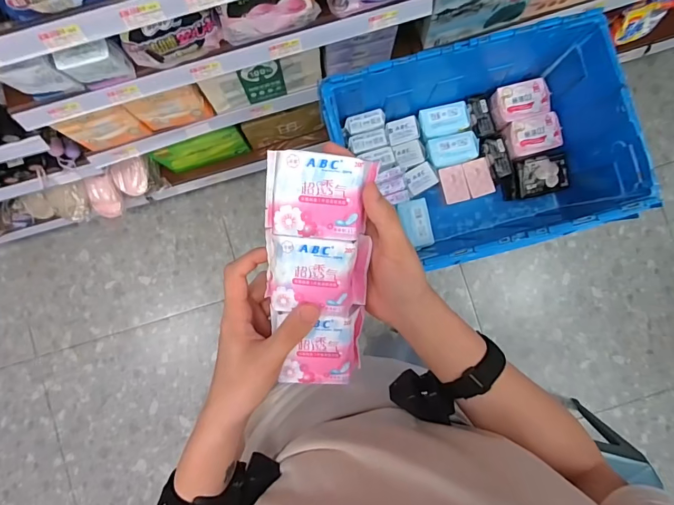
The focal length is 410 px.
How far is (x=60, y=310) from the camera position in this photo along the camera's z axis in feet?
5.227

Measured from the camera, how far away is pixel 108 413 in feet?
5.126

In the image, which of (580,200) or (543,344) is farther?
(543,344)

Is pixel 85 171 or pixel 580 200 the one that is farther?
pixel 85 171

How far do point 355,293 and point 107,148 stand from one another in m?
0.986

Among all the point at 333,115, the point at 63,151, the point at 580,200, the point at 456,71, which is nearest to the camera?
the point at 333,115

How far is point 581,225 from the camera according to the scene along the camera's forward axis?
814 millimetres

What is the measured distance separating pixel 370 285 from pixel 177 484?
0.246 m

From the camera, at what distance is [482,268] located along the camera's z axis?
60.65 inches

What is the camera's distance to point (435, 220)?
1090mm

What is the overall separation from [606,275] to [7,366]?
228.2 centimetres

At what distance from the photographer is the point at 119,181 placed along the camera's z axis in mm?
1309

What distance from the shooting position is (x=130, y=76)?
836mm

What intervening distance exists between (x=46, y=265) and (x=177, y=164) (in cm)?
72.7

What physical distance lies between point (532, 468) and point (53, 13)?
853 millimetres

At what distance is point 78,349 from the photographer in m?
1.596

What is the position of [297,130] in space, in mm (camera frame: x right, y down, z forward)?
(-133, -405, 1381)

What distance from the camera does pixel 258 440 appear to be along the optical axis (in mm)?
498

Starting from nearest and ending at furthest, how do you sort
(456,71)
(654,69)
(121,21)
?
(121,21) < (456,71) < (654,69)

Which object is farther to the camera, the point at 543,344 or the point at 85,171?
the point at 543,344

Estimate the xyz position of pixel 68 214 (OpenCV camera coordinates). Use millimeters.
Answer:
(-875, -123, 1350)

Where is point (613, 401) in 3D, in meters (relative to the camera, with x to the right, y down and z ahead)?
(1.002, 0.541, 1.505)

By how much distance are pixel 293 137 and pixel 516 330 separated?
1068mm
